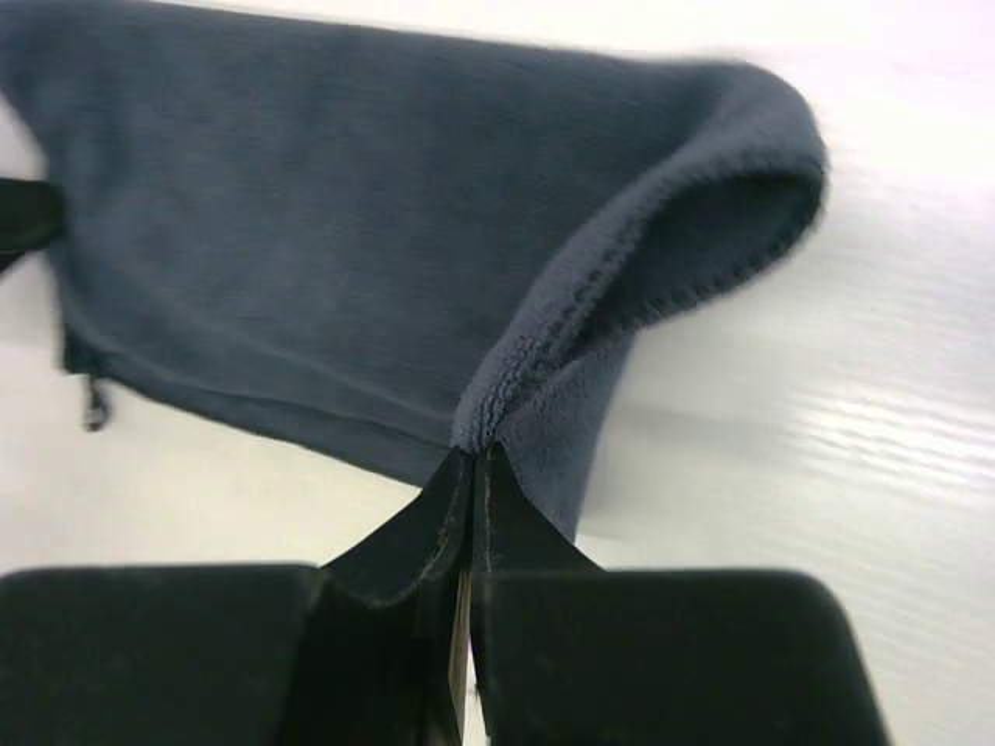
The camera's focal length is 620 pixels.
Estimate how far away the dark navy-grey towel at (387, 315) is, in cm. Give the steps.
Real size ~ 14.2 cm
Opposite edges: (372, 468), (417, 35)
Size in the image = sqrt((417 - 372)**2 + (468 - 35)**2) = 435 px
Distance = focal length * real size / size in the image = 620 * 14.2 / 435 = 20.2 cm
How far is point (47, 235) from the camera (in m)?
0.226
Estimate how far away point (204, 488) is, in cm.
26.4
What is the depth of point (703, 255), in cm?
15.1
